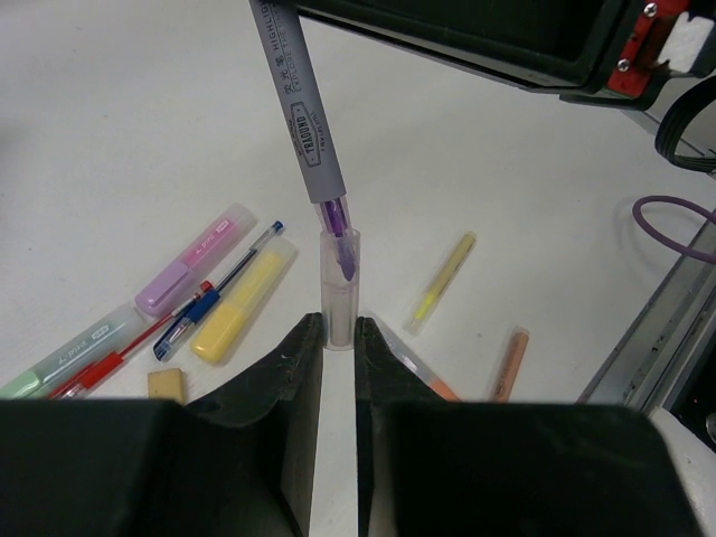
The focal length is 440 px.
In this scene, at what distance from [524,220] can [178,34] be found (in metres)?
0.420

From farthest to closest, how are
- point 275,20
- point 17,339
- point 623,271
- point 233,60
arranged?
1. point 233,60
2. point 623,271
3. point 17,339
4. point 275,20

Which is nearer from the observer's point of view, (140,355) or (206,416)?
(206,416)

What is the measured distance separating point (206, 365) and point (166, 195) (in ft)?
0.524

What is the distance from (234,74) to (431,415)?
1.643 ft

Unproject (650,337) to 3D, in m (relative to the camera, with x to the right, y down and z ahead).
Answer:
(0.270, 0.057, 0.393)

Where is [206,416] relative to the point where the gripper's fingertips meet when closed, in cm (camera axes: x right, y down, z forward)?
(-1.7, 0.5, -8.2)

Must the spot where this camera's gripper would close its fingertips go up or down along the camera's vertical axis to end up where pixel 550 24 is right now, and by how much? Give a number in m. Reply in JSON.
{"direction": "up", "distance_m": 0.068}

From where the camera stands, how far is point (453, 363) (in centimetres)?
35.4

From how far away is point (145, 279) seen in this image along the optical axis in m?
0.347

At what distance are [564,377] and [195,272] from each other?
315 mm

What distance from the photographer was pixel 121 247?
35.6 cm

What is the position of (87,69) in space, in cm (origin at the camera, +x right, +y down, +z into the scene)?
(-26.7, -20.6, 43.3)

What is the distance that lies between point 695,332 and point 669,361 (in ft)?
0.155

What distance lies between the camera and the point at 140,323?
327 mm

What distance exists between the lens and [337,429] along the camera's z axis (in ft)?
1.047

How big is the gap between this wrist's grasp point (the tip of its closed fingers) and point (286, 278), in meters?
0.223

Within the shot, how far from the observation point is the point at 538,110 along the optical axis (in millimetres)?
508

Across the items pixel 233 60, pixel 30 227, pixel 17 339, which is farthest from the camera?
pixel 233 60

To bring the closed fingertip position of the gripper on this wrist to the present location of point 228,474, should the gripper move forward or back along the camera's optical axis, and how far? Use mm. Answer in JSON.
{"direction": "back", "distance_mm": 97}

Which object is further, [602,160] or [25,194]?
[602,160]

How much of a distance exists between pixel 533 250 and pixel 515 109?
190mm

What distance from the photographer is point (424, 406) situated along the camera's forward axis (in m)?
0.034

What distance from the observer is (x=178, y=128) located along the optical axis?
1.372 ft

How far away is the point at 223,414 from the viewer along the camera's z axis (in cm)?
7.0

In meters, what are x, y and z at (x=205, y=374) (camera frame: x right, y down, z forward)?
(-0.110, 0.073, 0.322)
